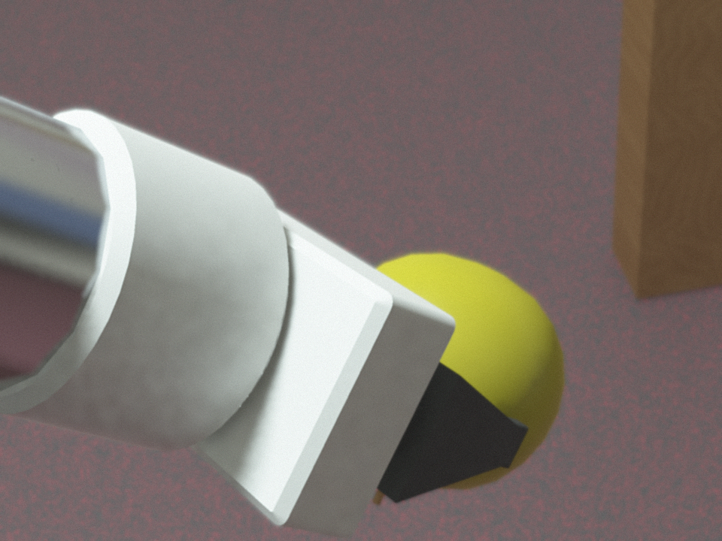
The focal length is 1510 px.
**Say the depth of the point at (x=89, y=157). Use cm. Return JSON.**
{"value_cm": 30.2}

**The point at (x=147, y=267) — depth, in cm? Return JSON.**
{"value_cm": 29.7}

**Determine whether the point at (x=424, y=352) is positioned farther from the camera than the point at (x=174, y=139). Return JSON.**
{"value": false}

**Where along the depth axis is the point at (x=314, y=444), counting from the camera, in cm? Return JSON.**
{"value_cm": 31.1}

**What's the z-distance of the point at (x=255, y=272) from the camera, in cm? Return JSON.**
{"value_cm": 31.7}

